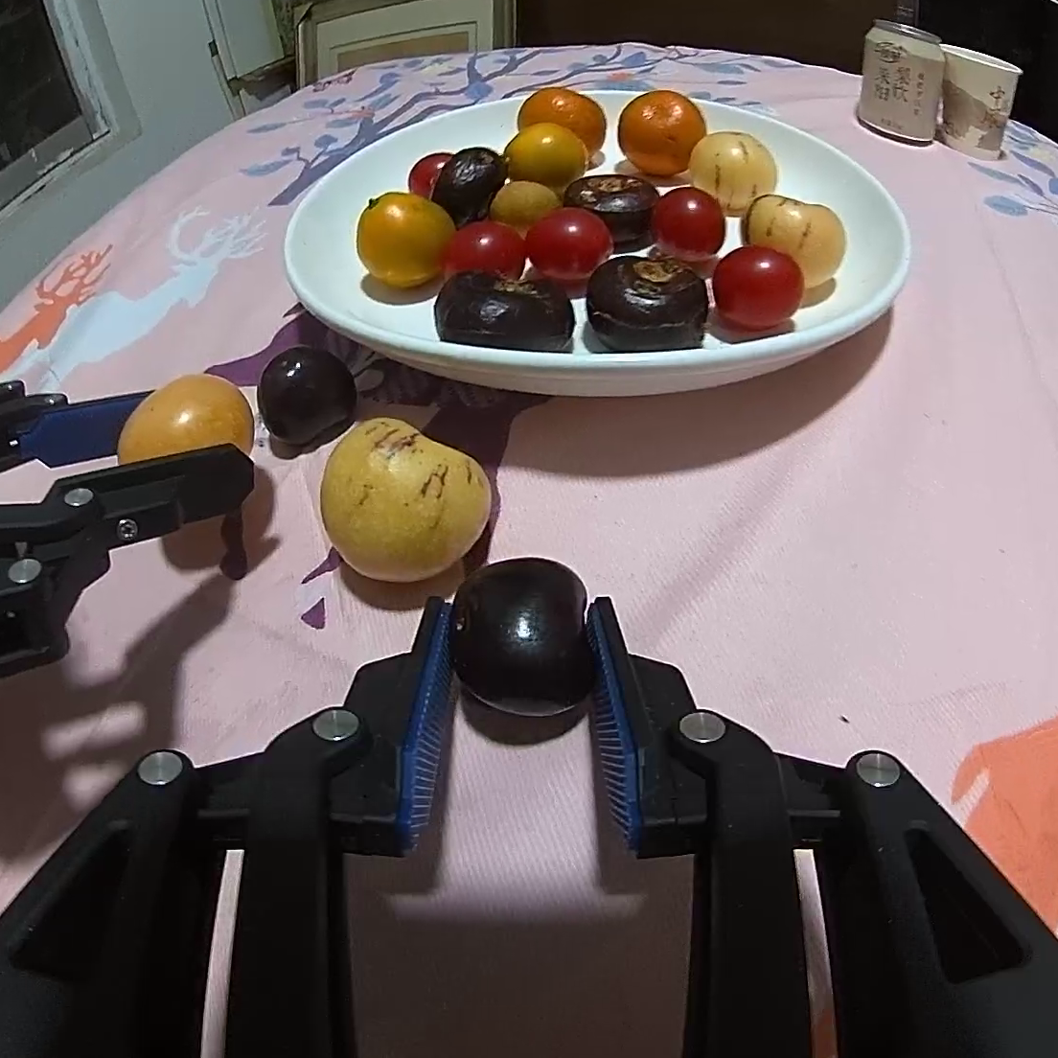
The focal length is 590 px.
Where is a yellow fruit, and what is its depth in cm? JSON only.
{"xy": [402, 502], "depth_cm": 13.0}
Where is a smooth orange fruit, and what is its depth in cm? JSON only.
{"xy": [552, 104], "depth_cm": 25.9}
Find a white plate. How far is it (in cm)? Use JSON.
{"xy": [323, 264], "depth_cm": 21.5}
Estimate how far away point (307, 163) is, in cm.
37.3
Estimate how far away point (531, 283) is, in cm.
17.9
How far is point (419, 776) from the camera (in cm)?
7.3
